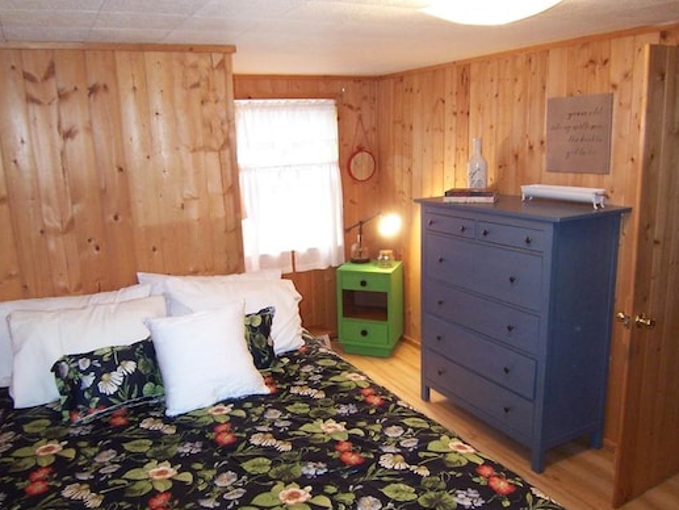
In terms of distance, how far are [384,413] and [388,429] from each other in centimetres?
12

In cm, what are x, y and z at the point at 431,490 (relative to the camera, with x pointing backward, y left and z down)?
(-167, -27, 69)

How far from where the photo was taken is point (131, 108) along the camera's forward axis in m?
2.79

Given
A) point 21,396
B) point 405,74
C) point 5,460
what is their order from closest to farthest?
point 5,460
point 21,396
point 405,74

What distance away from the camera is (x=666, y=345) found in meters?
2.54

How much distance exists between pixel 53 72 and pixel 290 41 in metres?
1.13

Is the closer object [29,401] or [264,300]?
[29,401]

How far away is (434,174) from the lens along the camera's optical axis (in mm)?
4066

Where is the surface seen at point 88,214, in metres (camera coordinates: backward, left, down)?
(-2.77, 1.25, -0.20)

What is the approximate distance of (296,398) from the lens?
89.6 inches

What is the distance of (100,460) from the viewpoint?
6.10ft

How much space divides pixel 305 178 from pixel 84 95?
6.22 feet

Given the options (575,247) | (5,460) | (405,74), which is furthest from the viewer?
(405,74)

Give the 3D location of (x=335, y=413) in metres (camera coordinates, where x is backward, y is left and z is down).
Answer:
(-2.15, 0.02, 0.60)

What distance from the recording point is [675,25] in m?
2.57

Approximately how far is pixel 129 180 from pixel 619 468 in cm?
265

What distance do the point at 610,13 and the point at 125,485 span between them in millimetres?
2462

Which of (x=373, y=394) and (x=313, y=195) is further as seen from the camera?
(x=313, y=195)

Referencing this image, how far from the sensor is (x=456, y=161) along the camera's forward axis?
152 inches

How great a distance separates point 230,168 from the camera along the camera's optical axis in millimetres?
3054

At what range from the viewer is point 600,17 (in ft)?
7.71

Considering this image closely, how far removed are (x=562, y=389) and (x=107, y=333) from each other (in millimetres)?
2181

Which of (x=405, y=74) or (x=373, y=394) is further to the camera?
(x=405, y=74)
